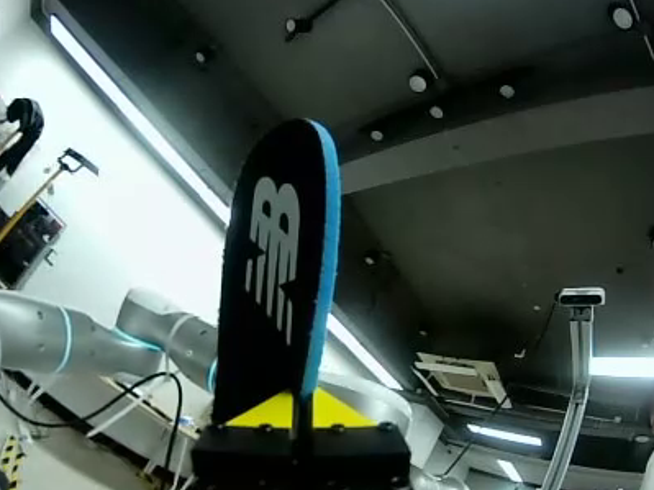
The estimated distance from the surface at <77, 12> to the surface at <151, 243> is 2.6 m.
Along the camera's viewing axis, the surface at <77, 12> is 2.1 m out.
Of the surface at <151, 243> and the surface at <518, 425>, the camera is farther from the surface at <518, 425>.
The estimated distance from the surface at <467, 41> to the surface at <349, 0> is 0.8 m.
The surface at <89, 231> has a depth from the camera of 2.5 m.
